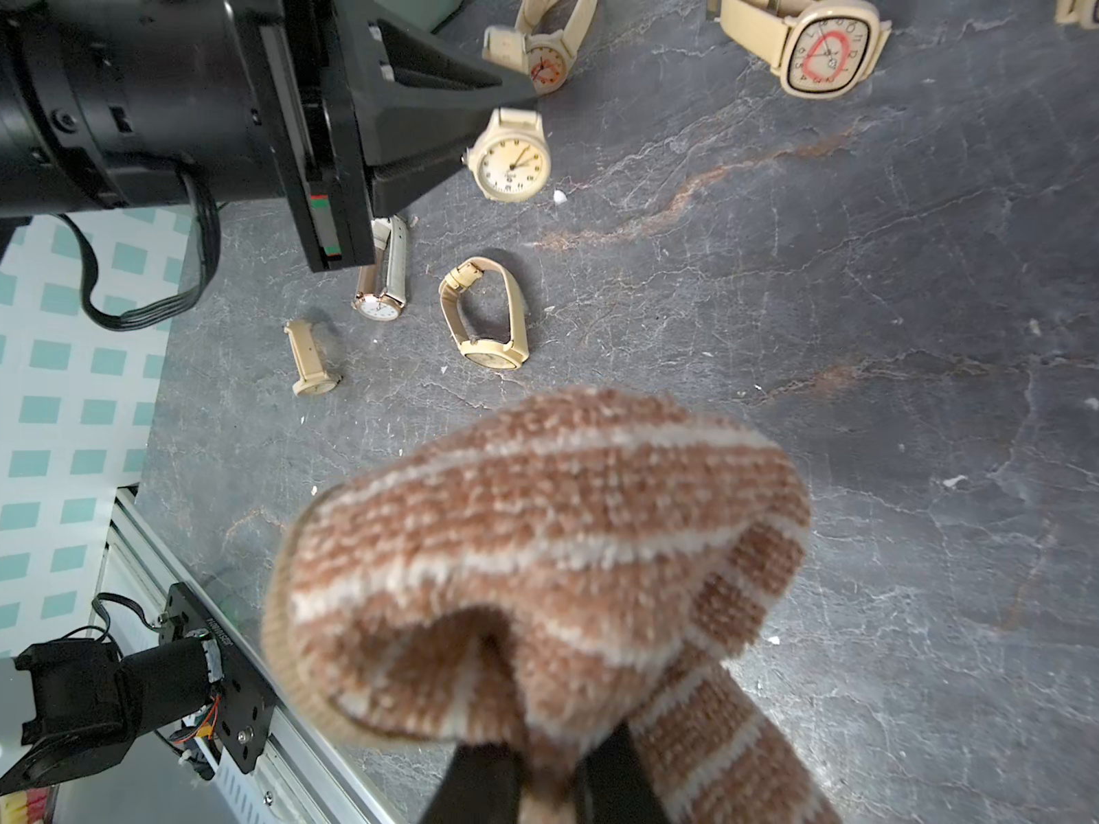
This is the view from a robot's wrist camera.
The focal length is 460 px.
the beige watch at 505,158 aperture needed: 3 cm.
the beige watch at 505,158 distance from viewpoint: 18 cm.
